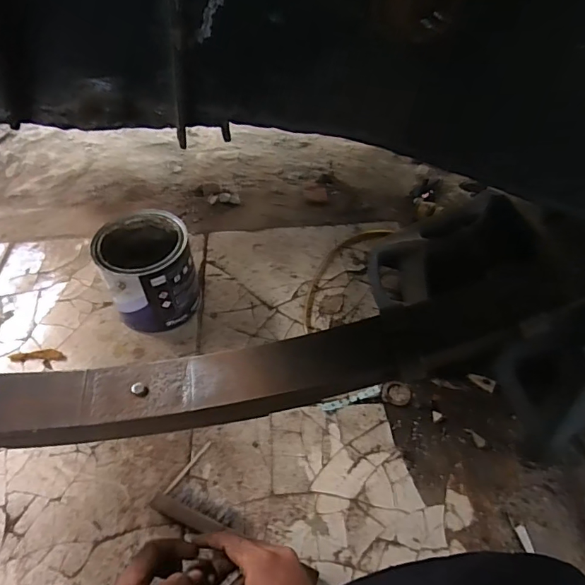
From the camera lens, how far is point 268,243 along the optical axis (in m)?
0.912

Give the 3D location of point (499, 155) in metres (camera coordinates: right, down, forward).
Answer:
(0.221, -0.146, 0.489)

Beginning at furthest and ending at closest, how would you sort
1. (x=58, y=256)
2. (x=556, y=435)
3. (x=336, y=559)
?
(x=58, y=256) → (x=556, y=435) → (x=336, y=559)

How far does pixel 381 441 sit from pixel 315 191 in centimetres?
54.3

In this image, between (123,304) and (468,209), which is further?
(468,209)

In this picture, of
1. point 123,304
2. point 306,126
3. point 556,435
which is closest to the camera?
point 306,126

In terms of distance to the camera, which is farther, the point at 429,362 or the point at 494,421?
the point at 494,421

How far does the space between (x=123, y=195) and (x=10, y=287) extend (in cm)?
29.2

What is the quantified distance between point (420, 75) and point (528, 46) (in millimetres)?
116

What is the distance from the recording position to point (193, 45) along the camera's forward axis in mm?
205

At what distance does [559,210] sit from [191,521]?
1.796 feet

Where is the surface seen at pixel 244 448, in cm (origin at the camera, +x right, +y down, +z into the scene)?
(-7.0, 22.7, 66.6)

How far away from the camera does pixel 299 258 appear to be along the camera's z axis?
884mm

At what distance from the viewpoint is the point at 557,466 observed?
63.5 centimetres

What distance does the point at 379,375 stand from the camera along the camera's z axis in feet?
1.480

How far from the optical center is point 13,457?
65.0cm

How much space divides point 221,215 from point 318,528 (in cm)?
62.6

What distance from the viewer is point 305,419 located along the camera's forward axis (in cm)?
68.7

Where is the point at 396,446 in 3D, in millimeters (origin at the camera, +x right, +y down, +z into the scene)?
(150, 224, 666)

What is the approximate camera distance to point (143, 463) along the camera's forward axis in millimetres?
651

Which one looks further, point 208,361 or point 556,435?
point 556,435

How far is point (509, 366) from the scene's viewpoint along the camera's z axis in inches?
27.73

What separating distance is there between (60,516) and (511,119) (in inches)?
28.58
